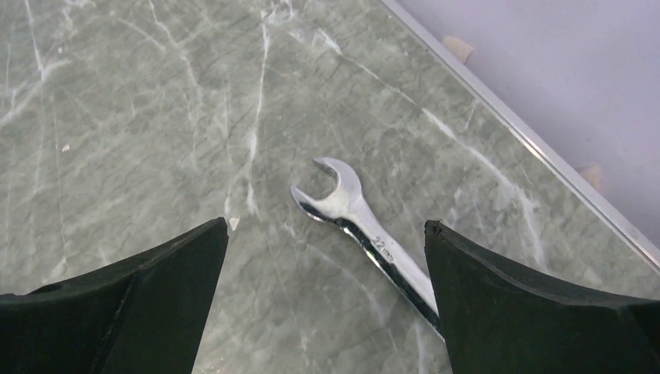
1. Which one is more distant from the lens: the silver wrench at [358, 219] or the spot at pixel [315, 16]?
The spot at pixel [315, 16]
2. What distance is the spot at pixel [559, 103] from the camera at?
25.1 cm
3. Between the spot at pixel [182, 333] and the spot at pixel [578, 33], which is nearer the lens?
The spot at pixel [182, 333]
4. please estimate depth for the spot at pixel [131, 316]
8.1 cm
5. For this image, is the spot at pixel [453, 164] less than 10 cm away from the camera? True or false?
False
